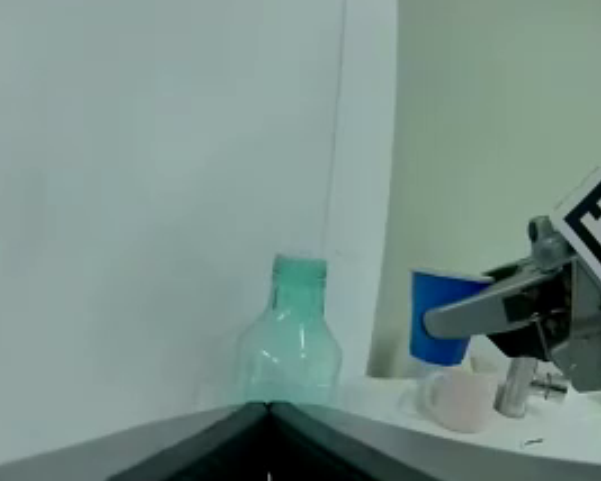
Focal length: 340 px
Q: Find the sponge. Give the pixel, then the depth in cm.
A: The camera can't see the sponge from here.
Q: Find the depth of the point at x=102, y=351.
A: 48.2 cm.
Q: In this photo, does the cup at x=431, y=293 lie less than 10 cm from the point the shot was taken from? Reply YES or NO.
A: NO.
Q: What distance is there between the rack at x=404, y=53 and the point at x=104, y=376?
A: This photo doesn't show any rack.
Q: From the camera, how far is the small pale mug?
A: 44.9 cm.
